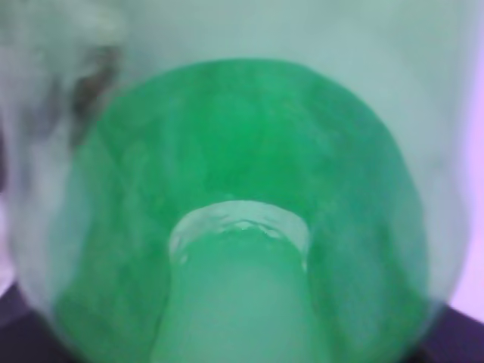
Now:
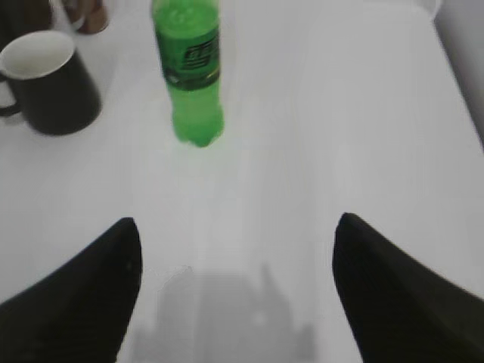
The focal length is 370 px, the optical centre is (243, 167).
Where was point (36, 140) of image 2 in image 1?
out of view
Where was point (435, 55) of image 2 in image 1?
out of view
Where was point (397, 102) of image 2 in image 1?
out of view
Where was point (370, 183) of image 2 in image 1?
out of view
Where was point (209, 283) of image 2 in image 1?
out of view
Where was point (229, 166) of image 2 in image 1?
out of view
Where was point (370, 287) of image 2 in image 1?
on the gripper
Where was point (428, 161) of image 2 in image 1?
out of view
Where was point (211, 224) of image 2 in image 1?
out of view
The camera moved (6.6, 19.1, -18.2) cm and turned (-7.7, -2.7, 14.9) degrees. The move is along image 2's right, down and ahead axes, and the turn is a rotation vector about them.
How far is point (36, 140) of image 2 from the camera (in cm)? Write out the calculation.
In image 1: out of view, so can't triangulate
Depth by eye: about 44.2 cm
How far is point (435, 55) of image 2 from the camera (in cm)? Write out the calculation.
In image 1: out of view, so can't triangulate
Depth by eye: about 51.8 cm
